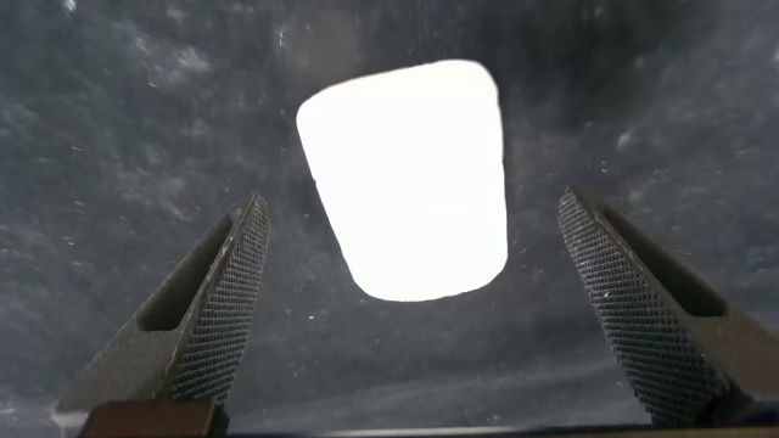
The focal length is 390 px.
the white soap-like block located at (398, 128) width estimate: 61 mm
range to the white soap-like block located at (398, 128): 119 mm
